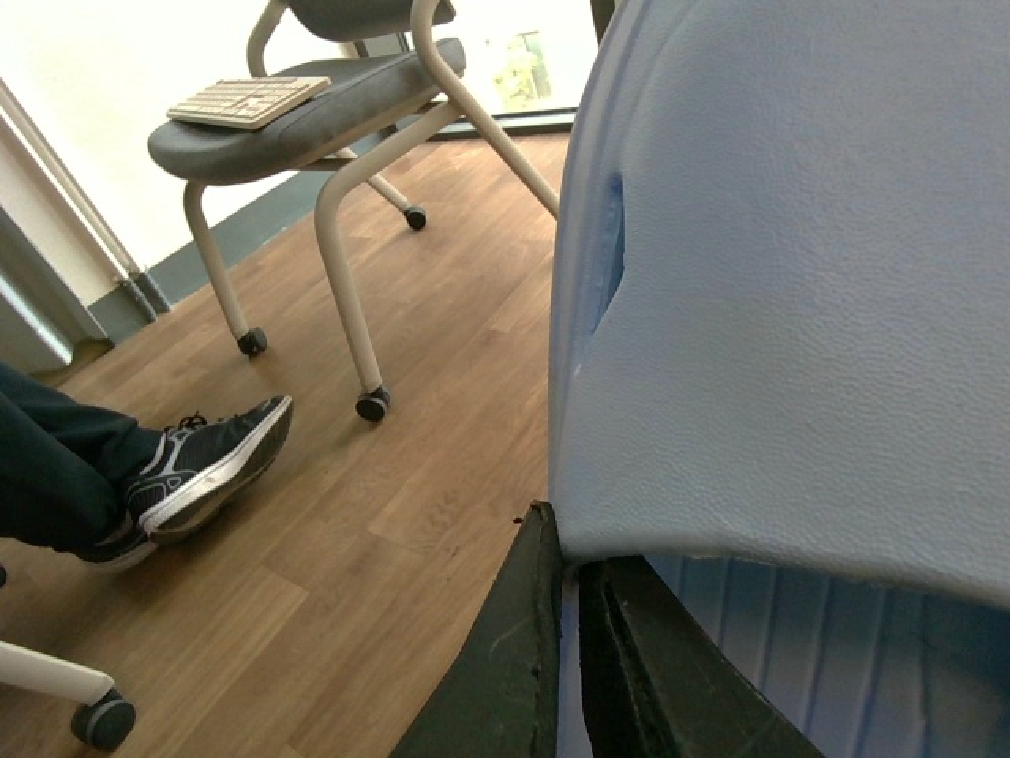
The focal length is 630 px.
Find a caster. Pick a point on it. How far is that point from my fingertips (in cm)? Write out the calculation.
Where the fingertips would meet: at (559, 520), depth: about 10.2 cm
Caster: at (373, 403), depth: about 97.1 cm
Forward = object depth - fingertip depth = 97.1 - 10.2 = 86.9 cm
Right of the fingertips: about -21.1 cm
Down from the fingertips: about 0.3 cm
Total distance = sqrt(forward^2 + right^2 + down^2) = sqrt(86.9^2 + (-21.1)^2 + 0.3^2) = 89.4 cm
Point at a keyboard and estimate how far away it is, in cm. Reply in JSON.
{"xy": [240, 103], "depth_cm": 80.9}
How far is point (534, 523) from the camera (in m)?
0.084
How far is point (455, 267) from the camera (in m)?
1.320
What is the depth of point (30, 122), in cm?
130.2
